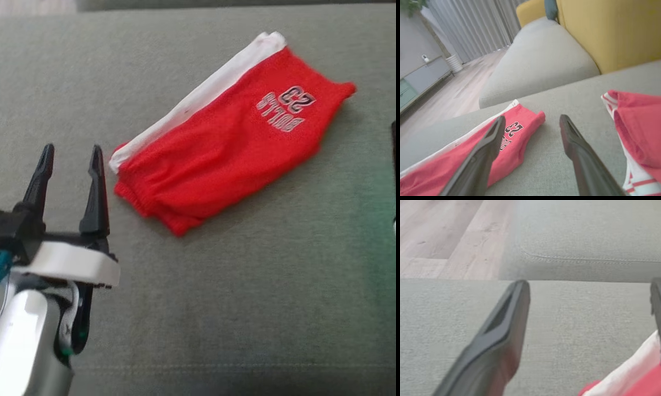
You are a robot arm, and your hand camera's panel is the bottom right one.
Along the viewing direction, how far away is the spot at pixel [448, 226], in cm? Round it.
159 centimetres

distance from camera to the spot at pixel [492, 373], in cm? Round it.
8 centimetres

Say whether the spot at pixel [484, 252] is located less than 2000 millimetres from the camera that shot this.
Yes

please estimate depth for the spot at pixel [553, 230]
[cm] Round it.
65 centimetres

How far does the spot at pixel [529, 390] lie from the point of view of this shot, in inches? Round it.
11 inches

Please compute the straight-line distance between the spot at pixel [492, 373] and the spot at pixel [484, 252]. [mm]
1295 millimetres

